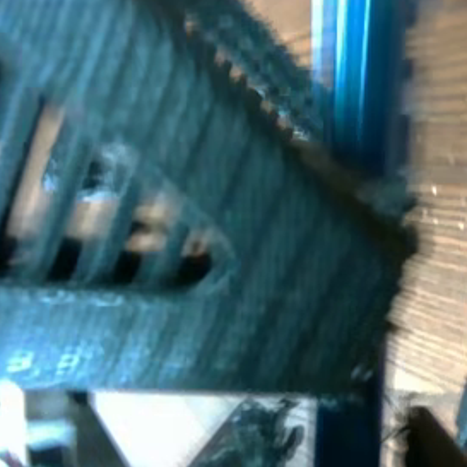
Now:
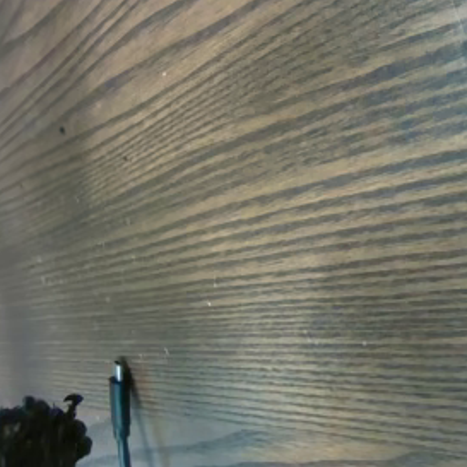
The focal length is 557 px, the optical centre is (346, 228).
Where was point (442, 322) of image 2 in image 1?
out of view
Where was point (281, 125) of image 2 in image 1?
out of view
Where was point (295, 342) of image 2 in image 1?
out of view
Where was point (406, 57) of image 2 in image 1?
out of view
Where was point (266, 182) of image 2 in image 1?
out of view
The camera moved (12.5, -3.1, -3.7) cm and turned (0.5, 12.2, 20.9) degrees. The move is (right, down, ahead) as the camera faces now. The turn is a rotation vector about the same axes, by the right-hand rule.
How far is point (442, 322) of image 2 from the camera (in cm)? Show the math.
In image 1: out of view, so can't triangulate
Depth: about 12.4 cm
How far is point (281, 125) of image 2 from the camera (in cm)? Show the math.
In image 1: out of view, so can't triangulate
Depth: about 13.6 cm
